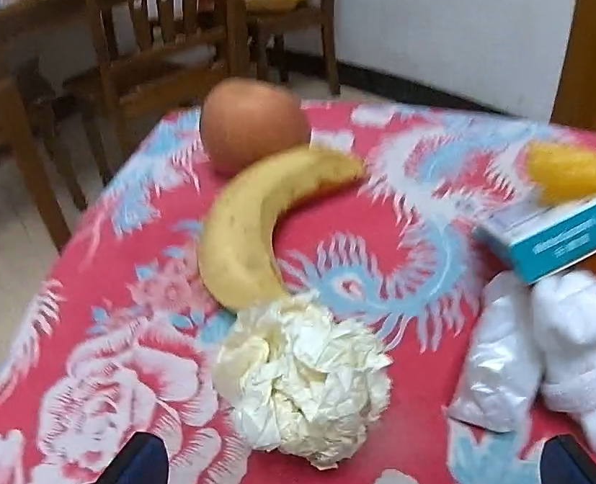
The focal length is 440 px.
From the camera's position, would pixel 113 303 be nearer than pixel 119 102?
Yes

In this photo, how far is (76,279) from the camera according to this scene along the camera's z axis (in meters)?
0.250

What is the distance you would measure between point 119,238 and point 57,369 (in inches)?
4.00

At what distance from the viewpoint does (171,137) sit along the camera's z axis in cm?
38.6

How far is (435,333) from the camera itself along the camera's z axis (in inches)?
7.81

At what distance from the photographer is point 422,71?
64.64 inches

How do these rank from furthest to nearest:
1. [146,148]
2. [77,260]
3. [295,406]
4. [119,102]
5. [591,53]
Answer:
[591,53] > [119,102] > [146,148] > [77,260] > [295,406]

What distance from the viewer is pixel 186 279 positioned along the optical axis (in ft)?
0.784

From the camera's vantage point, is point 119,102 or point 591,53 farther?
point 591,53

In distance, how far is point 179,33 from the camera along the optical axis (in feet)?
3.323

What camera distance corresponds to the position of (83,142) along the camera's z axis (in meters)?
1.848

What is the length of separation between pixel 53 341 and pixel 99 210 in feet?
0.393

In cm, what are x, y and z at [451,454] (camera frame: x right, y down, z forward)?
(5.9, 8.2, 15.1)

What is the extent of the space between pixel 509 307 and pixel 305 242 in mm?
128

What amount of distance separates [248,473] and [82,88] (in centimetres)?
115.3

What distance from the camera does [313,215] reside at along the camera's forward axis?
27.5 cm

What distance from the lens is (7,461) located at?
15.9 centimetres

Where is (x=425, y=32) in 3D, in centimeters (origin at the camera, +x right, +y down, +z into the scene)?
(45.8, -82.6, 153.4)

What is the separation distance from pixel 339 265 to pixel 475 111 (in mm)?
1542

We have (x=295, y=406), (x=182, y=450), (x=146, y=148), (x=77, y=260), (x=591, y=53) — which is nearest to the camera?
(x=295, y=406)

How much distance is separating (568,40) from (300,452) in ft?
4.925

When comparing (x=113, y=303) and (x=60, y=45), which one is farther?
(x=60, y=45)

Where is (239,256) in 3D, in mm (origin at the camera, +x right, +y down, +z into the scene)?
(-27, 7, 208)
